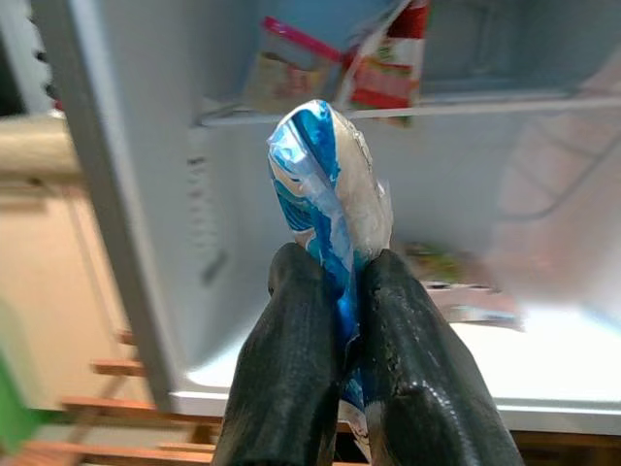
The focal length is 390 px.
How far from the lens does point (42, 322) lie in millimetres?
873

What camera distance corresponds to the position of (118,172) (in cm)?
24.3

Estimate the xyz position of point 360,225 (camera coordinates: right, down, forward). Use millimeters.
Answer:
(10, -1, 80)

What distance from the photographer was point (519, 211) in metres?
0.422

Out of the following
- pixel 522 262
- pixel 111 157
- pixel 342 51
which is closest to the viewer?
pixel 111 157

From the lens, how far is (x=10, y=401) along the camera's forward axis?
0.943m

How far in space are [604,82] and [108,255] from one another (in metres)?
0.404

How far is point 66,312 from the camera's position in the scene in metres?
0.856

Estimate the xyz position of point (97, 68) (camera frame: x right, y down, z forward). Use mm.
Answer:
(-121, -91, 220)

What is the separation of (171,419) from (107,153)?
0.712ft

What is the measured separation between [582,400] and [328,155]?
0.307 metres

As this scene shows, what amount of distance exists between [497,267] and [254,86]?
1.034ft

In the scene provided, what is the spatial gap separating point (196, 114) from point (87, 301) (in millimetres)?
697

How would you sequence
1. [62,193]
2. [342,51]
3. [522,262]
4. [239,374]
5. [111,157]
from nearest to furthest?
[239,374] < [111,157] < [342,51] < [522,262] < [62,193]

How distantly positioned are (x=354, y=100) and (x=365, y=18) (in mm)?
87

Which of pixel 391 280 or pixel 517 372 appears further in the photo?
pixel 517 372

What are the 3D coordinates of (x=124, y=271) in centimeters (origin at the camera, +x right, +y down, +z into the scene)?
(-12.9, 2.9, 27.0)

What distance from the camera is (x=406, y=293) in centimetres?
7.1

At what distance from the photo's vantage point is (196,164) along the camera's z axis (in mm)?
320

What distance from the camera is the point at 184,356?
12.00 inches

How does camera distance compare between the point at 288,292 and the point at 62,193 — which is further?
the point at 62,193

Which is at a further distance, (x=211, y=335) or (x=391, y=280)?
(x=211, y=335)

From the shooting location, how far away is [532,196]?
1.356 ft
